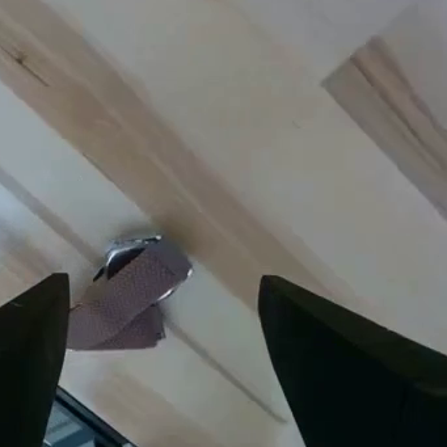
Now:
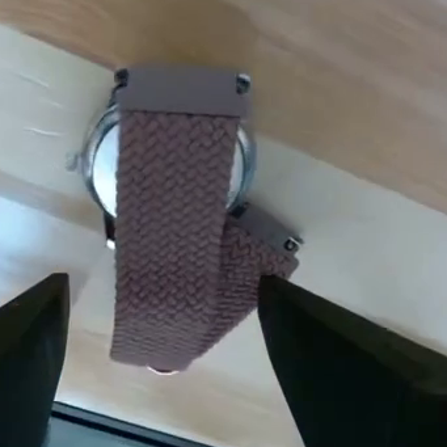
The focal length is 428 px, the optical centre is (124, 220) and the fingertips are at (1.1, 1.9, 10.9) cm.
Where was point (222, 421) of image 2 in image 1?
[113, 399]
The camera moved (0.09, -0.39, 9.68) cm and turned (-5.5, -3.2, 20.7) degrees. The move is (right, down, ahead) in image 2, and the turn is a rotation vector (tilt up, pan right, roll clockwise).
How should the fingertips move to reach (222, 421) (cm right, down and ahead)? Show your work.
In image 1: (113, 399)
Lens distortion: small
With the camera's turn undone = (113, 399) rotated by (5.5, 3.2, -20.7) degrees = (191, 342)
Disparity in y = 342 - 421 = -79 px
Pixels from centre = 342 - 220 = 122 px
Depth = (focal length * move down - pixels from centre * move ahead) / disparity = (428 * (-0.39) - 122 * 9.68) / (-79) = (-166.92 - 1180.96) / (-79) = -1347.88 / (-79) = 17.1 cm
Right of the camera = (x - centre x) * depth / focal length = (222 - 124) * 17.1 / 428 = 3.9 cm
Down from the camera = (y - centre y) * depth / focal length = (421 - 220) * 17.1 / 428 = 8.0 cm
From the fingertips = (right, down, depth) - fingertips = (3.9, 8.0, 17.1) - (1.1, 1.9, 10.9) = (2.8, 6.1, 6.2) cm
Would the fingertips close on that exact spot? no
